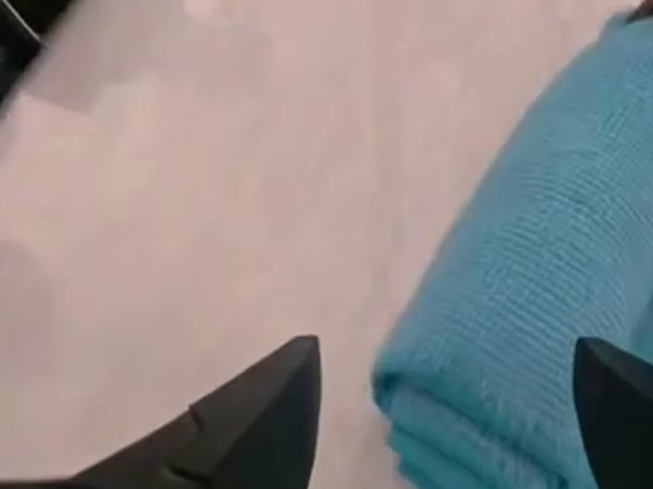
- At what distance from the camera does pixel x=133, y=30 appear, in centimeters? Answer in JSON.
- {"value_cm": 26.4}
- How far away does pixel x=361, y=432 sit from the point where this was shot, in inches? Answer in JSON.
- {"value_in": 6.7}
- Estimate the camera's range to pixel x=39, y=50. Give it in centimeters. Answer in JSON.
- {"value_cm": 26.5}
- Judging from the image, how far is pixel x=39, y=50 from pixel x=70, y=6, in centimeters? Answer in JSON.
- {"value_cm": 2.6}
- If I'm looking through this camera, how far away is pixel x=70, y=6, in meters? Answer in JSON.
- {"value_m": 0.273}
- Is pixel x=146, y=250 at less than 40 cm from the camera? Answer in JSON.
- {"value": true}
